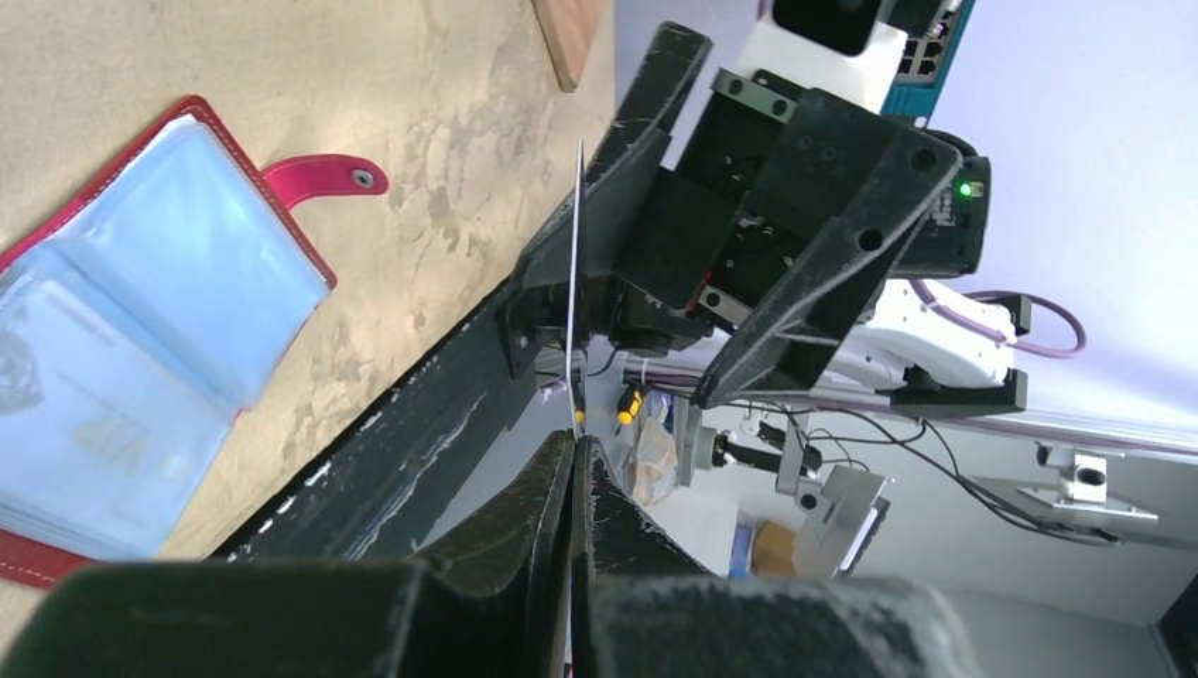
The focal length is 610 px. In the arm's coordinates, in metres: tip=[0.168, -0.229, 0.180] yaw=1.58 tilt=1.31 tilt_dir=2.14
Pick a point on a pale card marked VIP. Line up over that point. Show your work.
Pale card marked VIP: pixel (120, 452)
Where the gripper would land: (94, 372)
Gap right in the image ~ 0.003 m
Gap up in the image ~ -0.030 m
Image right, in the arm's axes = (cos(yaw), sin(yaw)) = (cos(1.58), sin(1.58)) = (-0.009, 1.000)
Image up, in the arm's axes = (-sin(yaw), cos(yaw)) = (-1.000, -0.009)
Move = gap right * image right + gap up * image up = 0.003 * (-0.009, 1.000) + (-0.030) * (-1.000, -0.009) = (0.030, 0.003) m
Target = tip + move = (0.168, -0.229) + (0.030, 0.003) = (0.198, -0.226) m
Distance to move = sqrt(0.030**2 + 0.003**2) = 0.030 m
Lined up already (within 0.02 m)? 0.030 >= 0.02, so no
